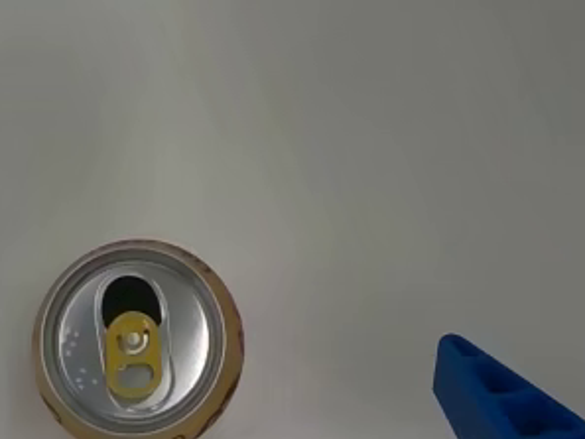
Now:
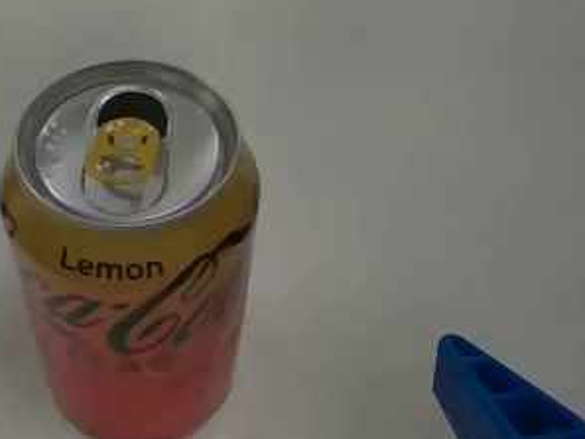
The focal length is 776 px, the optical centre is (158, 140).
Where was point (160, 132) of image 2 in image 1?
[156, 321]
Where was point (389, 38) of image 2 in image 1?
out of view
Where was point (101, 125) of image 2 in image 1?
[107, 324]
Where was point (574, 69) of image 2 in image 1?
out of view
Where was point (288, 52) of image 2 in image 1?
[218, 6]
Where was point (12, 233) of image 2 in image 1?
[58, 421]
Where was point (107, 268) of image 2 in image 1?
out of view
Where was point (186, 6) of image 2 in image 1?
out of view
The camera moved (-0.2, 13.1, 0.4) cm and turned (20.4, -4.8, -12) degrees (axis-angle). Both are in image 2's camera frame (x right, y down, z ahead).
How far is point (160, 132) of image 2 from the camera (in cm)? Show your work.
Match in image 1: (156, 321)
Lens distortion: small
Without the rotation = (156, 321) rotated by (-20.4, 4.8, 12) degrees = (150, 654)
Parallax in y = 654 - 132 = 522 px
Pixels from centre = 654 - 140 = 514 px
Depth = (focal length * move down - pixels from centre * move ahead) / parallax = (776 * 13.1 - 514 * 0.4) / 522 = (10165.6 - 205.6) / 522 = 9960 / 522 = 19.1 cm
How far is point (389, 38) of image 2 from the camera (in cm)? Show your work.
Match in image 1: out of view, so can't triangulate
Estimated depth ≈ 40.1 cm
